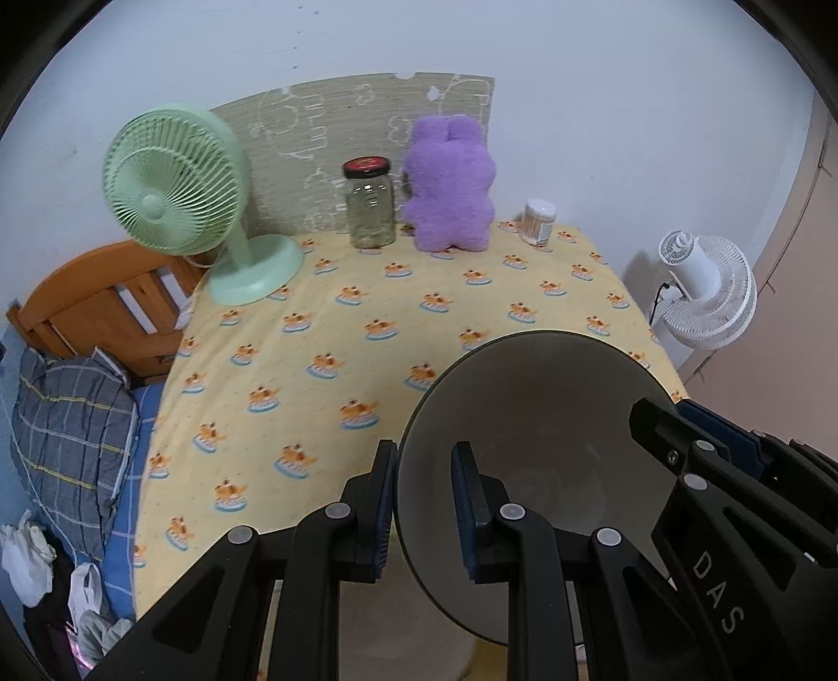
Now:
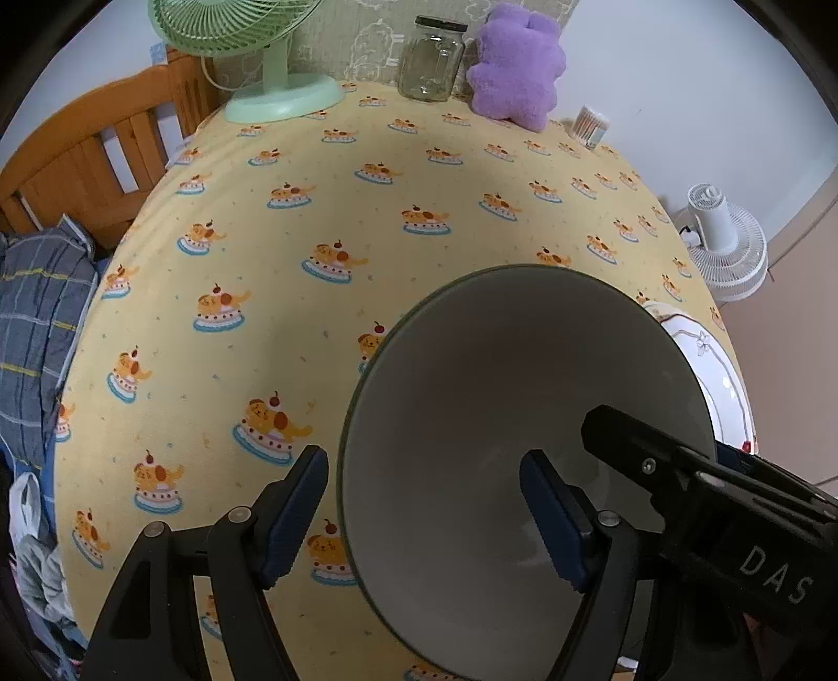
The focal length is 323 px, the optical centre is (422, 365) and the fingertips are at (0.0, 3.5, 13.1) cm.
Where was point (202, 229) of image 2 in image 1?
[208, 429]
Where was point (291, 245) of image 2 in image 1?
[267, 445]
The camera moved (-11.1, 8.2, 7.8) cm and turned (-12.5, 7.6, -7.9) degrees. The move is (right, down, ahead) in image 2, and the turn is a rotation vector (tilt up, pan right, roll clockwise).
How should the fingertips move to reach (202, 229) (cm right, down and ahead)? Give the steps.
Same point in image 1: (208, 429)
Lens distortion: too large to triangulate
Estimated depth ≈ 19.7 cm
Right of the camera ≈ -17.7 cm
Down from the camera ≈ -11.0 cm
From the fingertips = (right, down, depth) - fingertips = (-17.7, -11.0, 19.7) - (0.0, 3.5, 13.1) = (-17.7, -14.5, 6.6) cm
Between the fingers? no
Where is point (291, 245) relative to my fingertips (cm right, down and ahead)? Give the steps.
Same point in image 1: (267, 445)
Lens distortion: too large to triangulate
Estimated depth ≈ 20.6 cm
Right of the camera ≈ -9.3 cm
Down from the camera ≈ -8.6 cm
From the fingertips = (right, down, depth) - fingertips = (-9.3, -8.6, 20.6) - (0.0, 3.5, 13.1) = (-9.3, -12.1, 7.5) cm
Between the fingers? no
